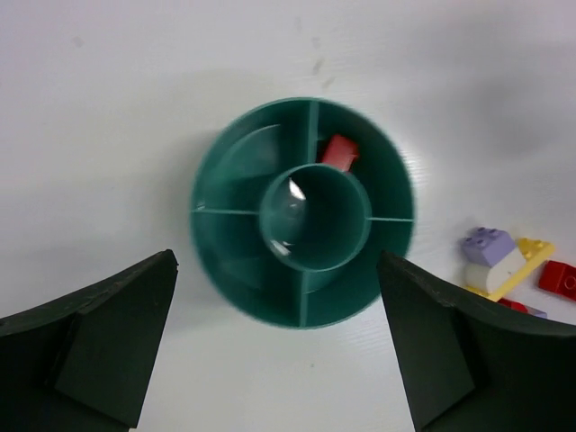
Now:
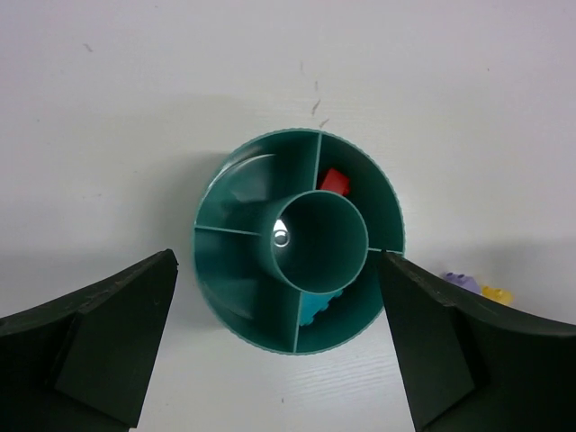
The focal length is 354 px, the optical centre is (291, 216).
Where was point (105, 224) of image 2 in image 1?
[120, 214]
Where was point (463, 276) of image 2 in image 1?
[495, 231]
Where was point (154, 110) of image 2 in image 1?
[150, 94]
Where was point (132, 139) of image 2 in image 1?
[133, 127]
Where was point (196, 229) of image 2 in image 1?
[196, 215]
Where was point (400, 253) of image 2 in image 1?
[411, 221]
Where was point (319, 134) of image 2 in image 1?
[312, 102]
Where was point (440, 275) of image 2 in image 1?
[468, 235]
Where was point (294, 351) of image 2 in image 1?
[303, 326]
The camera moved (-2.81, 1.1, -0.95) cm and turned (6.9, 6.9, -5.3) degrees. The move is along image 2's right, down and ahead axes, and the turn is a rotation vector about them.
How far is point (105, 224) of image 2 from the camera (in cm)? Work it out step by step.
Match in image 1: (120, 214)
Lens distortion: small
Without the rotation = (120, 214) rotated by (-6.9, -6.9, 5.3) degrees = (62, 239)
Disparity in x = 62 - 105 = -43 px
Pixels from centre = 62 - 291 = -229 px
Depth = (focal length · move right - pixels from centre · move ahead) / disparity = (354 · (-2.81) - (-229) · (-0.95)) / (-43) = (-994.74 - 217.55) / (-43) = -1212.29 / (-43) = 28.2 cm
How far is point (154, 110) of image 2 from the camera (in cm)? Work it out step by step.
Match in image 1: (150, 94)
Lens distortion: small
Without the rotation = (150, 94) rotated by (-6.9, -6.9, 5.3) degrees = (115, 120)
Disparity in x = 115 - 154 = -39 px
Pixels from centre = 115 - 291 = -176 px
Depth = (focal length · move right - pixels from centre · move ahead) / disparity = (354 · (-2.81) - (-176) · (-0.95)) / (-39) = (-994.74 - 167.2) / (-39) = -1161.94 / (-39) = 29.8 cm
